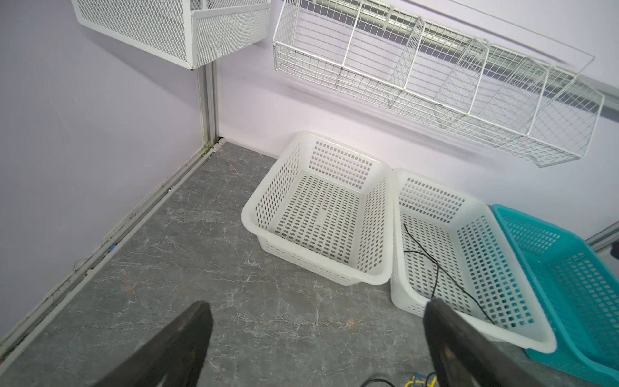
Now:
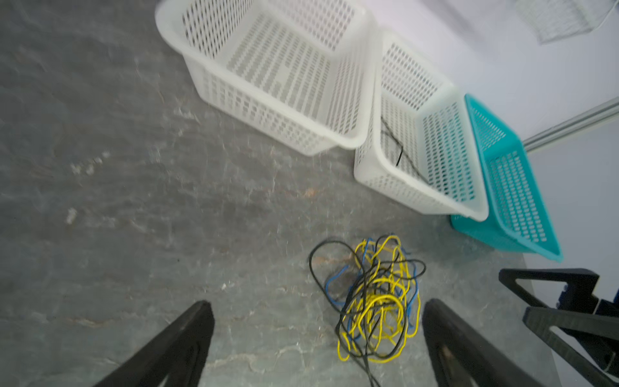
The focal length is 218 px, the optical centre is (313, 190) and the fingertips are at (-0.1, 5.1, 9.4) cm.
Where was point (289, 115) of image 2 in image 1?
[325, 264]
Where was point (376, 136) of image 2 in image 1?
[402, 269]
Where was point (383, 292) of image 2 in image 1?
out of view
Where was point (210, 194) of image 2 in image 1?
[266, 331]
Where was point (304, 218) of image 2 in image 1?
[347, 352]
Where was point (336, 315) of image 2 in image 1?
out of view
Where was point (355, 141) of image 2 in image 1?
[382, 277]
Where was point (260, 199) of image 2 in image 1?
[306, 333]
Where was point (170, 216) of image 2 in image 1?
[236, 355]
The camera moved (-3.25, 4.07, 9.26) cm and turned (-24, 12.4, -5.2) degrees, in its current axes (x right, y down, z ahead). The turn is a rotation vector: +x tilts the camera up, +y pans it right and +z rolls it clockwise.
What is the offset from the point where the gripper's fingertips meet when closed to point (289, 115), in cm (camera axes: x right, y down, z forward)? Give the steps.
Match in image 1: (325, 264)
Lens distortion: small, but non-square pixels can throw off triangulation
Depth ≈ 25.0 cm
Right of the camera ≈ -2.7 cm
Down from the camera ≈ -8.0 cm
From the fingertips = (right, down, depth) − fingertips = (-2.7, -8.0, 25.0) − (-0.1, 5.1, 9.4) = (-2.6, -13.1, 15.6) cm
Between the fingers? no
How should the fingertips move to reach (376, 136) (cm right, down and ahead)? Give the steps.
Match in image 1: (402, 269)
Lens distortion: small, but non-square pixels can throw off triangulation
Depth ≈ 31.0 cm
Right of the camera ≈ 8.9 cm
Down from the camera ≈ -7.1 cm
From the fingertips = (right, down, depth) − fingertips = (8.9, -7.1, 31.0) − (-0.1, 5.1, 9.4) = (9.0, -12.2, 21.6) cm
Between the fingers? no
